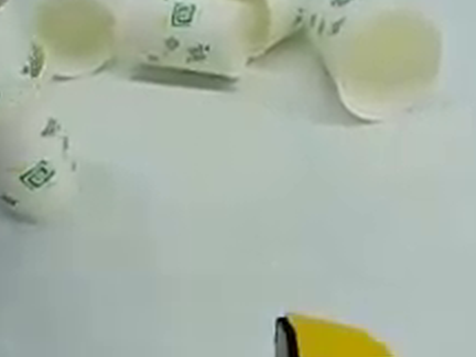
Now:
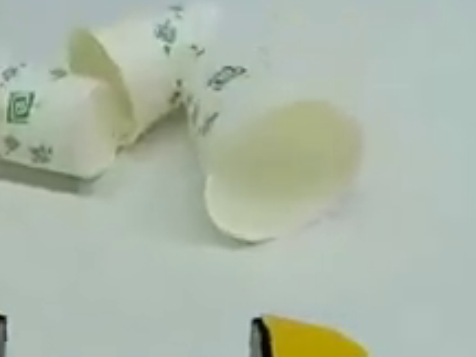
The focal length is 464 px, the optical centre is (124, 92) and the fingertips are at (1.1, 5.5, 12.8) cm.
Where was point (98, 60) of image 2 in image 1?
out of view
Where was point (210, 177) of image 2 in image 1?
[339, 67]
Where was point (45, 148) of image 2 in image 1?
[203, 47]
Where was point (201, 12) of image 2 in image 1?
out of view
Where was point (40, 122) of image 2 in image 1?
[200, 27]
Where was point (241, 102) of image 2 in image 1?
[361, 10]
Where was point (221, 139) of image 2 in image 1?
[350, 34]
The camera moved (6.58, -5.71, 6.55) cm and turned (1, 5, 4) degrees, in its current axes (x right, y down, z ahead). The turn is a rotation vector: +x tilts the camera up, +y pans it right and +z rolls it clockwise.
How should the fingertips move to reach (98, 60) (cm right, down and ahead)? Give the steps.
In image 1: out of view, so can't triangulate
Depth by eye ≈ 25.4 cm
Right of the camera = (x − centre x) × depth ÷ focal length = (98 − 124) × 25.4 ÷ 464 = -1.4 cm
Down from the camera = (y − centre y) × depth ÷ focal length = (60 − 92) × 25.4 ÷ 464 = -1.8 cm
From the fingertips = (right, down, depth) − fingertips = (-1.4, -1.8, 25.4) − (1.1, 5.5, 12.8) = (-2.5, -7.3, 12.6) cm
Is that point where the fingertips would close? no
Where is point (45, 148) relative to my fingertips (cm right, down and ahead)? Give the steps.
In image 1: (203, 47)
Lens distortion: small
With the camera's turn undone = (203, 47) rotated by (-1, -5, -4) degrees = (159, 52)
Shift in x = 159 − 45 = 114 px
Pixels from centre = 159 − 124 = 35 px
Depth = (focal length × move right − pixels from centre × move ahead) ÷ shift = (464 × 6.58 − 35 × 6.55) ÷ 114 = (3053.12 − 229.25) ÷ 114 = 2823.87 ÷ 114 = 24.8 cm
Right of the camera ≈ -4.3 cm
Down from the camera ≈ 3.1 cm
From the fingertips = (right, down, depth) − fingertips = (-4.3, 3.1, 24.8) − (1.1, 5.5, 12.8) = (-5.4, -2.4, 12.0) cm
Is that point where the fingertips would close? no
